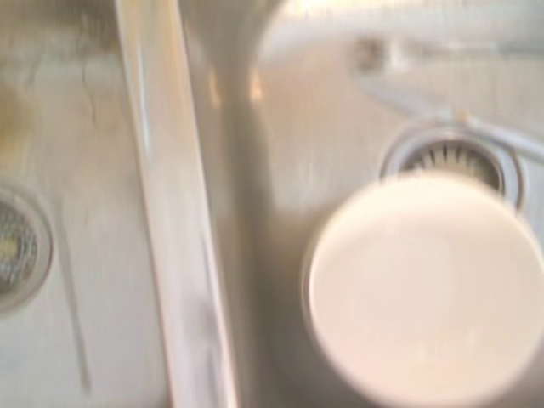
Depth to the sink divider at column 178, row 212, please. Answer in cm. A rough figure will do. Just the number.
22
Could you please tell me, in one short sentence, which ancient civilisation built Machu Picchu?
Machu Picchu was built by the Inca civilisation.
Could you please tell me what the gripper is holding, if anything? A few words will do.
Nothing that can be seen
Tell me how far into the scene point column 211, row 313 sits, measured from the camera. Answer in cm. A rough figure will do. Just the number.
22
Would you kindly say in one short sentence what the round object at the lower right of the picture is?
It is a pale, cream-coloured dish that looks like a bowl or plate.
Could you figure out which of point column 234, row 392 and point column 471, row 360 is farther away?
point column 471, row 360
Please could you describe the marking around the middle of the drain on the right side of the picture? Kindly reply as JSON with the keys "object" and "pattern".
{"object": "drain", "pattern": "radiating slots"}
